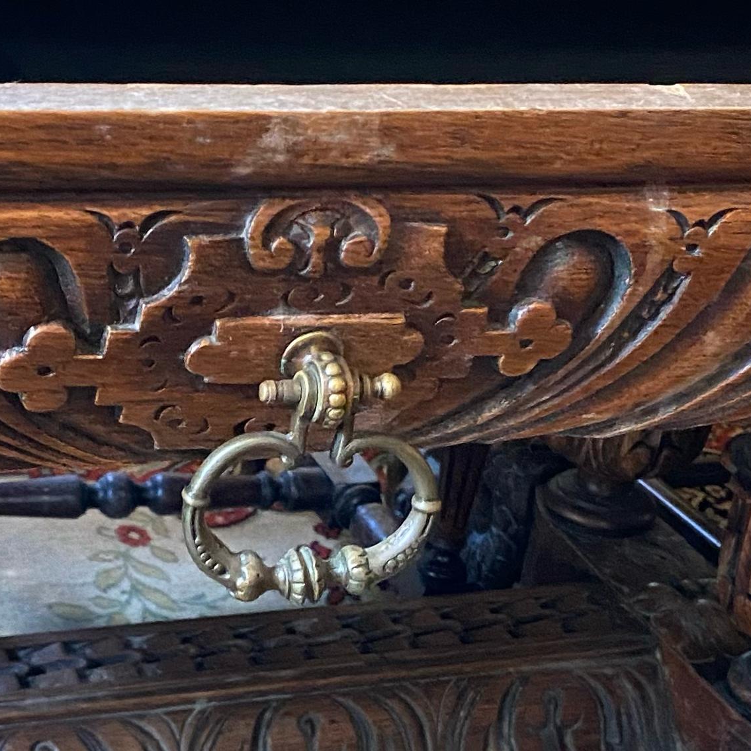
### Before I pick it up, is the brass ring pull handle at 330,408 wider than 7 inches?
no

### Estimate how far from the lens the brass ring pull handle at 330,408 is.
I'd estimate 80.3 centimetres.

